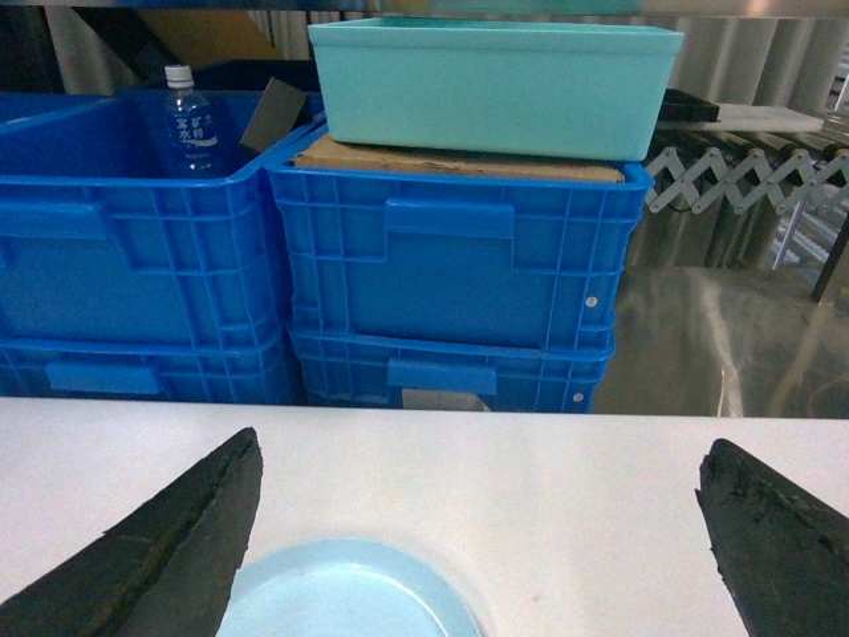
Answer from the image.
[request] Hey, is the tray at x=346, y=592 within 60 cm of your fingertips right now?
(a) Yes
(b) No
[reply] a
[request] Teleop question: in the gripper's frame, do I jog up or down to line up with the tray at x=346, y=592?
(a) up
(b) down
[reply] b
